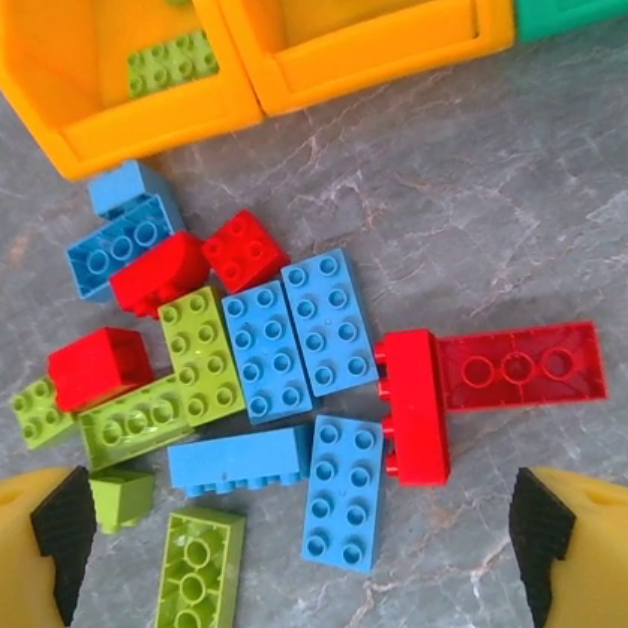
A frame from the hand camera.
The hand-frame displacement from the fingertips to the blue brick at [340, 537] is 1.8 cm to the right, 14.3 cm down and 11.1 cm forward.
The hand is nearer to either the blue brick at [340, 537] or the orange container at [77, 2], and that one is the blue brick.
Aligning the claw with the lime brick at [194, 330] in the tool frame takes 5.3 cm to the left and 8.2 cm down.
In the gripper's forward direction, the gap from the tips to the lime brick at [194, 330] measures 18.4 cm.
